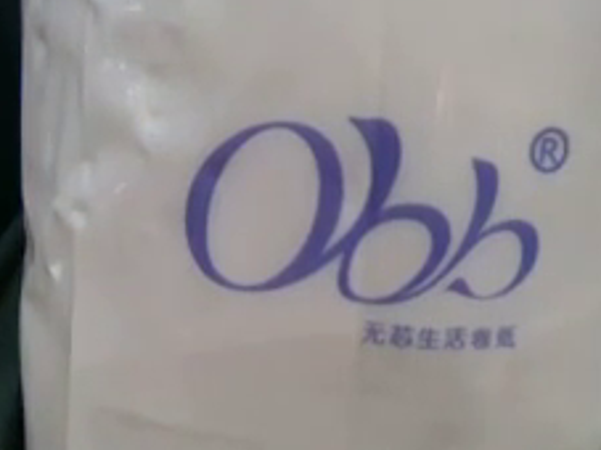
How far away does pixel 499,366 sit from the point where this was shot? 76 mm
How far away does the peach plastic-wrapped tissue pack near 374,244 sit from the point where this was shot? 72 mm
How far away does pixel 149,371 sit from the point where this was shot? 75 mm
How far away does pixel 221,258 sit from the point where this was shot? 72 mm
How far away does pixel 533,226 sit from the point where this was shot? 74 mm
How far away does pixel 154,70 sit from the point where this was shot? 70 mm
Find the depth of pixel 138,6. 69 mm
